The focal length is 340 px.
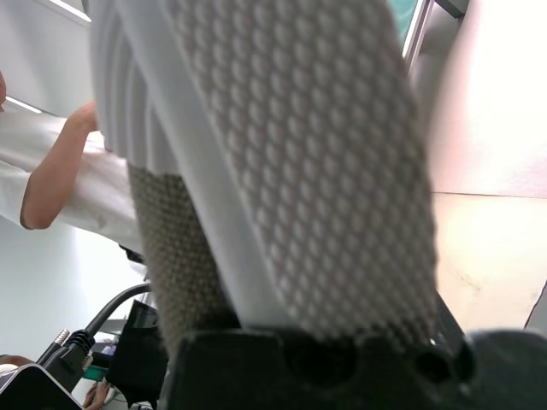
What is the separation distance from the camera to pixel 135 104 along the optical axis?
62 millimetres

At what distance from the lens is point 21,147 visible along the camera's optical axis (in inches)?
34.41

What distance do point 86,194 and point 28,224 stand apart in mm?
148

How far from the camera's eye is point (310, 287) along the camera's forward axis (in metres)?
0.057

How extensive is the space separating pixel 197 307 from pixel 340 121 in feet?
0.158

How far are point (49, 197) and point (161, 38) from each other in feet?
3.010

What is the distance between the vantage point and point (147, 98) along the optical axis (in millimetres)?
60

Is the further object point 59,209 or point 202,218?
point 59,209

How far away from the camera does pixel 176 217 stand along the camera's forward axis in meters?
0.070

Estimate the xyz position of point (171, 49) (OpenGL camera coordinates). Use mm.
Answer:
(-15, 24, -52)

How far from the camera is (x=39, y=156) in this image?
875mm

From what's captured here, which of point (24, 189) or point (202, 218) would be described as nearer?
point (202, 218)

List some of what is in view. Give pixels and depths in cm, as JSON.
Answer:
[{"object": "sole", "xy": [298, 154], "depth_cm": 5.1}]

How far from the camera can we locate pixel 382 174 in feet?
0.171

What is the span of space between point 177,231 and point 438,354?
54 millimetres

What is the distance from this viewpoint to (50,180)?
80.6 cm

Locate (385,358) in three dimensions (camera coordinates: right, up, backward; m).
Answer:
(0.019, -0.025, -0.055)

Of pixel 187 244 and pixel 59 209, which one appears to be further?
pixel 59 209
